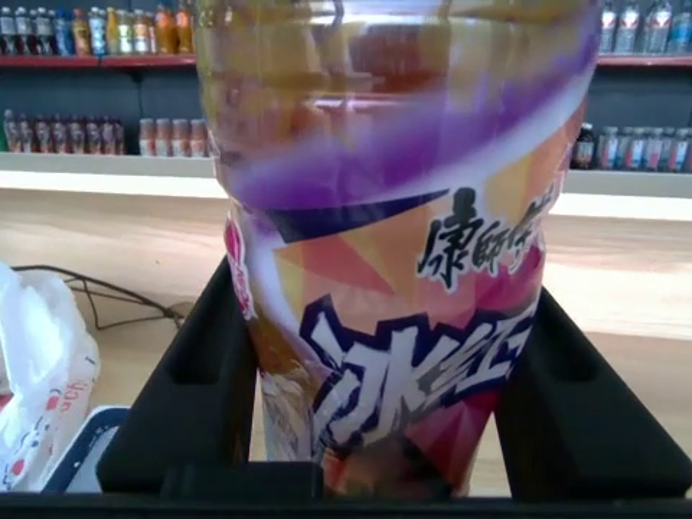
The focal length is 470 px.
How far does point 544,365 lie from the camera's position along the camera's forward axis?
0.09 metres

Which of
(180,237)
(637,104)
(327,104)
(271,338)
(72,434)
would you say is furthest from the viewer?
(637,104)

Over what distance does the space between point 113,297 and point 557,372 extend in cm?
61.3

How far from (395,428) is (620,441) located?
34 mm

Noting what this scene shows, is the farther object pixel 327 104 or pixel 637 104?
pixel 637 104

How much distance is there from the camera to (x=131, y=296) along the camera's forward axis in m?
0.60

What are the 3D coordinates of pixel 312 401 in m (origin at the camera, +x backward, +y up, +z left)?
(-0.084, -0.025, 0.006)

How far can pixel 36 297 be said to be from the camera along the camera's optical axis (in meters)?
0.38

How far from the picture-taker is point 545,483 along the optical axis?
0.07 metres

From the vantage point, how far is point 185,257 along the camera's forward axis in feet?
1.97

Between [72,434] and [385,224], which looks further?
[72,434]

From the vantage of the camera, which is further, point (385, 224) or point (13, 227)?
point (13, 227)

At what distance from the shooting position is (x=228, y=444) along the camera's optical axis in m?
0.07

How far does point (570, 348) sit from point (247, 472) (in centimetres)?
6.1

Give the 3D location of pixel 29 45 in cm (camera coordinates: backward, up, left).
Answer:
(-159.3, 73.1, 107.9)

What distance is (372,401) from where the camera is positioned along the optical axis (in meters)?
0.08

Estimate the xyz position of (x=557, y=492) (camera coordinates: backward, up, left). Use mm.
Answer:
(-70, -34, -31)

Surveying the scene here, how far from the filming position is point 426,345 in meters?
0.07

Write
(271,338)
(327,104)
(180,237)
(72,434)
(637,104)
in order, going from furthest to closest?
(637,104) → (180,237) → (72,434) → (271,338) → (327,104)

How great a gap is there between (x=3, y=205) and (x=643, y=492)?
29.82 inches

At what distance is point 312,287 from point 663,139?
5.747 feet

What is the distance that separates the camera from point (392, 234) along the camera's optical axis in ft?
0.21

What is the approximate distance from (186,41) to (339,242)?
1.85 m
